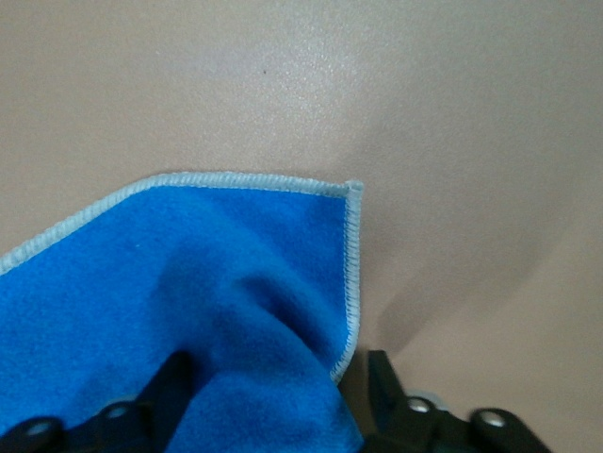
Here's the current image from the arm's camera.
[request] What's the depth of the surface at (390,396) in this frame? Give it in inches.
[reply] about 4.6 in
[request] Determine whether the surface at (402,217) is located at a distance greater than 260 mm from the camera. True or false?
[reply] false
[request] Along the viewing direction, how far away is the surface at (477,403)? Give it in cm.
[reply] about 16.8 cm
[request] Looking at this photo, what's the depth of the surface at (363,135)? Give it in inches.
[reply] about 5.8 in
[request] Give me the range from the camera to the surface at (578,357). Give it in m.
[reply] about 0.170 m
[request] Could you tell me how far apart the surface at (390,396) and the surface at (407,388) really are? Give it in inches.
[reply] about 2.1 in
